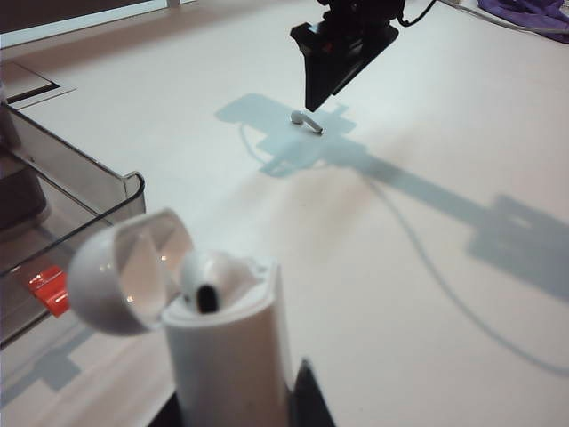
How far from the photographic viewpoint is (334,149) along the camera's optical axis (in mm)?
440

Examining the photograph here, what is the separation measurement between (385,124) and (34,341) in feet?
1.350

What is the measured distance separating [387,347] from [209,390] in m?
0.218

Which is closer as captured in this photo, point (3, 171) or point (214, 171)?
point (3, 171)

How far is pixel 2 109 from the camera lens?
0.261 m

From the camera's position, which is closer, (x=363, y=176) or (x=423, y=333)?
(x=423, y=333)

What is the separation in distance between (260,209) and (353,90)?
28.6cm

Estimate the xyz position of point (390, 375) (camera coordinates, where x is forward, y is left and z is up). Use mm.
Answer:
(251, -61, -100)

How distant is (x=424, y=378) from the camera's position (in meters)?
0.252

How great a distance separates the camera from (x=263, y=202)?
1.182 feet

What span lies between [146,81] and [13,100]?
14.4 cm

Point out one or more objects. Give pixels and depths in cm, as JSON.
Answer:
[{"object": "earphone case", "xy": [225, 352], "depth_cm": 6.8}]

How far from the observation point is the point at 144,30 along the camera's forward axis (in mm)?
627

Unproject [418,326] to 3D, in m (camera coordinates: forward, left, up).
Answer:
(0.280, -0.087, -0.078)

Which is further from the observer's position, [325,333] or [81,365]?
[325,333]

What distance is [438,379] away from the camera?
0.253m

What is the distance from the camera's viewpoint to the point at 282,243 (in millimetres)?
326

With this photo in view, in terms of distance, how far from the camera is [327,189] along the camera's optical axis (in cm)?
38.4
